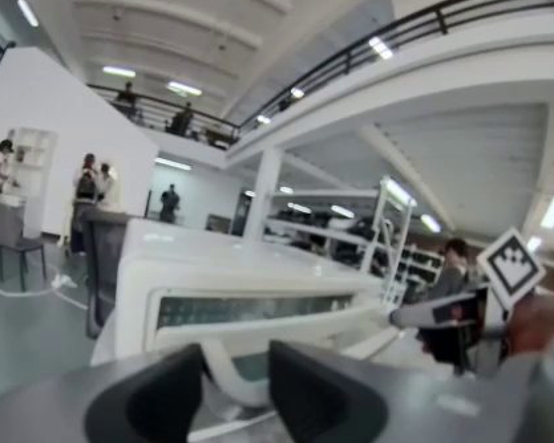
Please verify whether the lens is less than 4.8 m from the surface at (52,199). Yes or no? Answer: Yes.
Quick one: depth of the surface at (235,66)? Answer: About 5.73 m.
The surface at (184,186): how much farther than the surface at (322,285)? Answer: About 5.25 m.
If I'm looking through this camera, how far away is the surface at (164,118)? Answer: About 4.71 m.
How far is the surface at (322,285) away from the surface at (52,199)? Answer: About 4.25 m.
